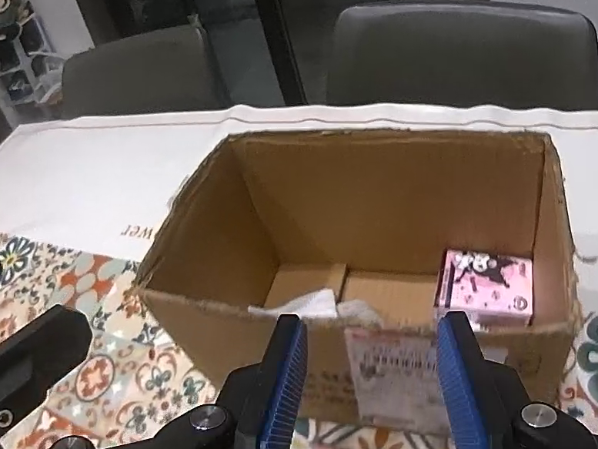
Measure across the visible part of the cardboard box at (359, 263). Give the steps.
True size ≈ 19.1 cm
Opposite edges: (358, 421), (361, 129)
Size in pixels = √((361 − 358)² + (421 − 129)²) = 292 px
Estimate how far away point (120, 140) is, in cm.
68.0
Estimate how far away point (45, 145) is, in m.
0.736
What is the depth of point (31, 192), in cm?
62.5
